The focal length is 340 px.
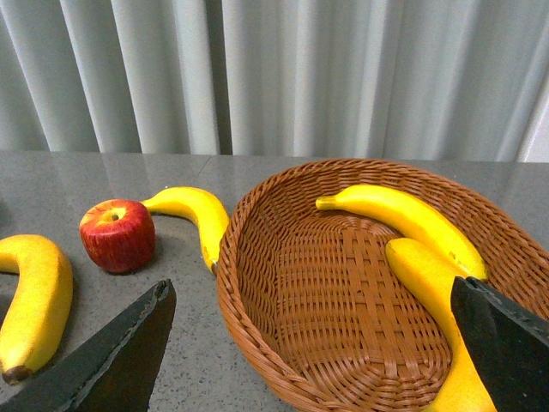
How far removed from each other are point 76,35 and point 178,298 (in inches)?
19.58

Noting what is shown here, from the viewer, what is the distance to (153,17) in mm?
564

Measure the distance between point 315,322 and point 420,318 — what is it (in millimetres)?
88

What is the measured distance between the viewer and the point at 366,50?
552 millimetres

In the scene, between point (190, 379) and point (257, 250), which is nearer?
point (190, 379)

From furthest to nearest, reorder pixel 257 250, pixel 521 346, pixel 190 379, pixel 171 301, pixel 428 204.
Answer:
pixel 428 204 > pixel 257 250 > pixel 190 379 > pixel 171 301 > pixel 521 346

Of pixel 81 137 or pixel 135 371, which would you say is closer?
pixel 135 371

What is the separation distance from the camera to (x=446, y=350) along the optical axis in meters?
0.25

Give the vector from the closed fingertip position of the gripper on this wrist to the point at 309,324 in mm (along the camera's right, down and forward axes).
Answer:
(20, 69, 174)

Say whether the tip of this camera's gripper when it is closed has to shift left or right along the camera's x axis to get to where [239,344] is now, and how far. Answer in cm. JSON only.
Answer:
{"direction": "left", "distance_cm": 2.8}

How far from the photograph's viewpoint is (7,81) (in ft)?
2.07

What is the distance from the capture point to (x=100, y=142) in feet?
2.14

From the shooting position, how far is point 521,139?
0.60 meters

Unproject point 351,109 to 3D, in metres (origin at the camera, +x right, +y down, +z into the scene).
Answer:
(0.137, -0.181, 0.614)

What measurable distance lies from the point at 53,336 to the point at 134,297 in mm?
73

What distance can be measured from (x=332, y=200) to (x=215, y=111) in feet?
1.06

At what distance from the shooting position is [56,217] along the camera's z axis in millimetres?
444

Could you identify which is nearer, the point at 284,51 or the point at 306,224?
the point at 306,224

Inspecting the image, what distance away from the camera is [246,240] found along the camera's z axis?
30.6 centimetres

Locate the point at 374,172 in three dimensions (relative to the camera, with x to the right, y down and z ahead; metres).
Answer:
(0.123, -0.047, 0.425)

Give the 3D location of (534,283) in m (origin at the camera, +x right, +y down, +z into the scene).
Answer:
(0.202, 0.057, 0.263)

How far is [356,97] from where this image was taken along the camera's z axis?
599 millimetres

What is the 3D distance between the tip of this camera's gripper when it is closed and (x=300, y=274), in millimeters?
231

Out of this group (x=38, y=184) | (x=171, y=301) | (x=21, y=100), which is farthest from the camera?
(x=21, y=100)

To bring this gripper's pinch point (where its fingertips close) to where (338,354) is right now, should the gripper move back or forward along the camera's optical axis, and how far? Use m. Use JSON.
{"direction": "forward", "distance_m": 0.150}

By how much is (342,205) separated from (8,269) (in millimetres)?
360

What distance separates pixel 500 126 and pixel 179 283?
60.4 centimetres
